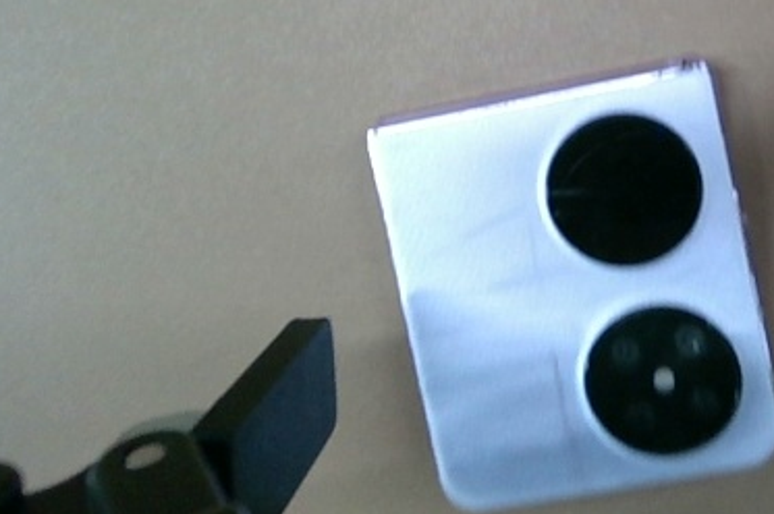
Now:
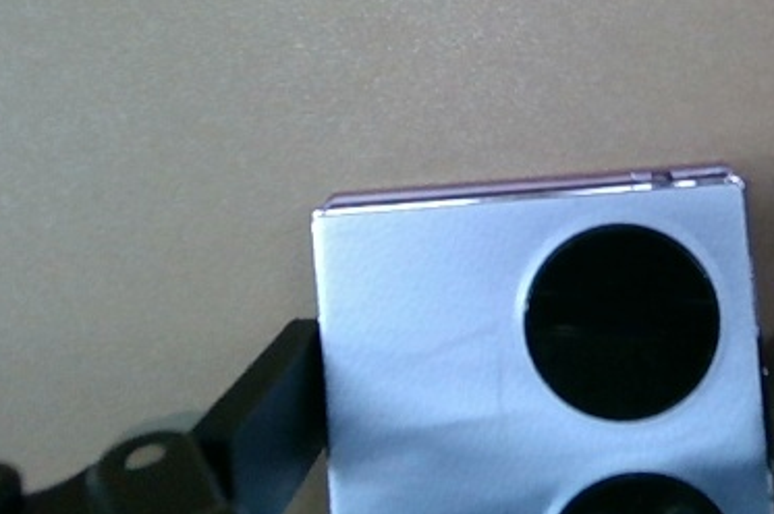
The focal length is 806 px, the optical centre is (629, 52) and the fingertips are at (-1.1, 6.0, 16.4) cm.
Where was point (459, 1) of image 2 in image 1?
out of view
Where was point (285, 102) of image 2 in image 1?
[339, 41]
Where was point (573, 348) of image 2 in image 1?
[587, 215]
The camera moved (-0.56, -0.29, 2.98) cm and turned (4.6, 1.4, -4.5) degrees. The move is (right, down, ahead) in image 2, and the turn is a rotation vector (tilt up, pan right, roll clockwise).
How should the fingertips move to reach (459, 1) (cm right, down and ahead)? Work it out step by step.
Match in image 1: out of view, so can't triangulate
Depth by eye ≈ 15.5 cm
Right of the camera = (x − centre x) × depth ÷ focal length = (459 − 629) × 15.5 ÷ 806 = -3.3 cm
Down from the camera = (y − centre y) × depth ÷ focal length = (1 − 52) × 15.5 ÷ 806 = -1.0 cm
Offset = (right, down, depth) − fingertips = (-3.3, -1.0, 15.5) − (-1.1, 6.0, 16.4) = (-2.2, -7.0, -0.9) cm
Would closing now pinch that exact spot? no
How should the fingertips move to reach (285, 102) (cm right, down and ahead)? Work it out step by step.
Match in image 1: (339, 41)
Lens distortion: small
With the camera's turn undone = (339, 41) rotated by (-4.6, -1.4, 4.5) degrees = (315, 82)
Disparity in x = 315 − 285 = 30 px
Pixels from centre = 315 − 629 = -314 px
Depth = (focal length × move right − pixels from centre × move ahead) ÷ disparity = (806 × (-0.56) − (-314) × 2.98) ÷ 30 = (-451.36 − (-935.72)) ÷ 30 = 484.36 ÷ 30 = 16.1 cm
Right of the camera = (x − centre x) × depth ÷ focal length = (285 − 629) × 16.1 ÷ 806 = -6.9 cm
Down from the camera = (y − centre y) × depth ÷ focal length = (102 − 52) × 16.1 ÷ 806 = 1.0 cm
Offset = (right, down, depth) − fingertips = (-6.9, 1.0, 16.1) − (-1.1, 6.0, 16.4) = (-5.8, -5.0, -0.3) cm
Would closing now pinch that exact spot? no
